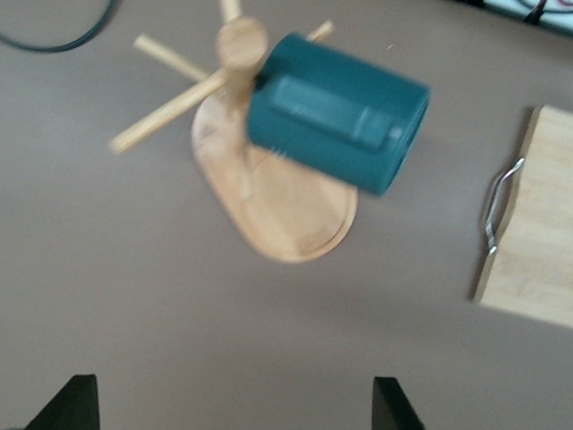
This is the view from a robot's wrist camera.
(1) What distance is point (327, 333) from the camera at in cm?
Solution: 55.4
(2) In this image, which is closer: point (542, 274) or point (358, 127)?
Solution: point (358, 127)
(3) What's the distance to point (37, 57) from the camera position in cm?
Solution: 48.6
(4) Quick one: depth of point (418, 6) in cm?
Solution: 53.1
